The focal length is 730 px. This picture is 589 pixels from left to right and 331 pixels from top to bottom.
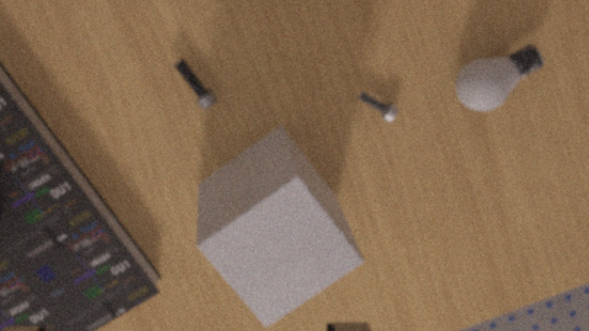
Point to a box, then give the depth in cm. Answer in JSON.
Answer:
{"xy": [274, 228], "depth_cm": 37.9}

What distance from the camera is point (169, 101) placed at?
0.44 m

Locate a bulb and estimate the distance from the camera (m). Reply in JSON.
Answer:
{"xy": [496, 78], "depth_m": 0.429}

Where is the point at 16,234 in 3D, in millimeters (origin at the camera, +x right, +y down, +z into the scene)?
(-170, 42, 437)

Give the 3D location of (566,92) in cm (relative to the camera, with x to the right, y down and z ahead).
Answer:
(17.2, -4.6, 46.9)

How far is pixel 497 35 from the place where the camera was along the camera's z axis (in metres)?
0.45

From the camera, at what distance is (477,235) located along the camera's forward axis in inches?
19.54

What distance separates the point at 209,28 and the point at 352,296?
20.7 cm

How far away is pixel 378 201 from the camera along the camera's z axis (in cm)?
48.0

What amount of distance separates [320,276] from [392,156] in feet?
0.37

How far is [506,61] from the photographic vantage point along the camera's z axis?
43.5cm

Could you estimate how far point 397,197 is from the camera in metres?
0.48

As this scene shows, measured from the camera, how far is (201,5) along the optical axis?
16.68 inches

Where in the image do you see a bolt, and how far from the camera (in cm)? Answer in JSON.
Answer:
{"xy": [196, 85], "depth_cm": 43.0}

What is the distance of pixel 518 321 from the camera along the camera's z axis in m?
1.33
